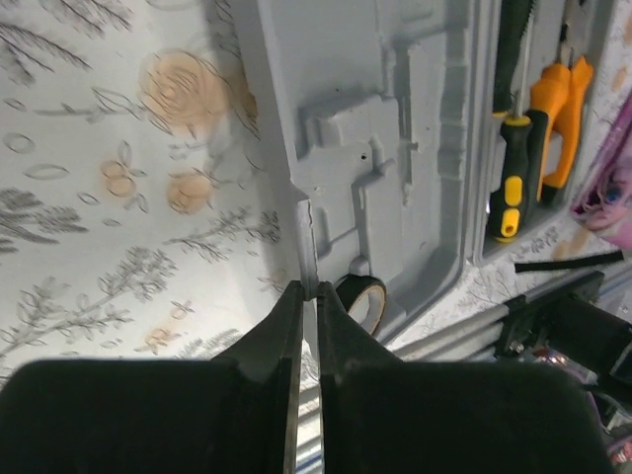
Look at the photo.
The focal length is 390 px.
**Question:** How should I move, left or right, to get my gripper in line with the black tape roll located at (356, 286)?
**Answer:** right

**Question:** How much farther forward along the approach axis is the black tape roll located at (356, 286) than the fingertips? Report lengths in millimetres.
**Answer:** 29 millimetres

